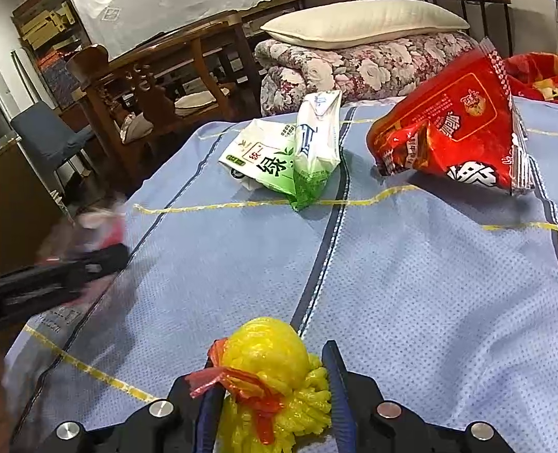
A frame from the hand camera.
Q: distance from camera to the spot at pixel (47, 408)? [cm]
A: 14.2 cm.
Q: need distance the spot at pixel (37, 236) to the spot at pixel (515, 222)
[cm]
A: 122.8 cm.
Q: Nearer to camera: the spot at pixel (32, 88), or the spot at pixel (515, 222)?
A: The spot at pixel (515, 222).
